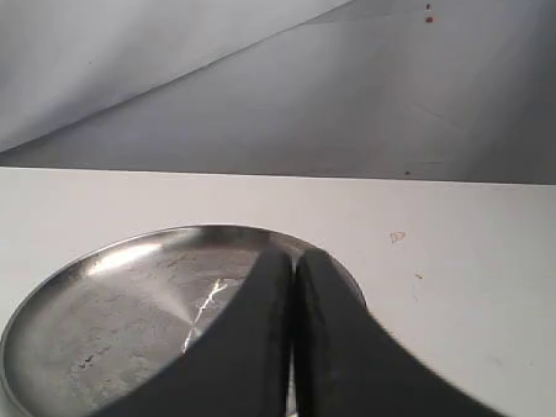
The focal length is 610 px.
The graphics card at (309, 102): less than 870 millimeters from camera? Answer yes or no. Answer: Graphics card not found.
Where in the image can you see a plate? Answer: (115, 316)
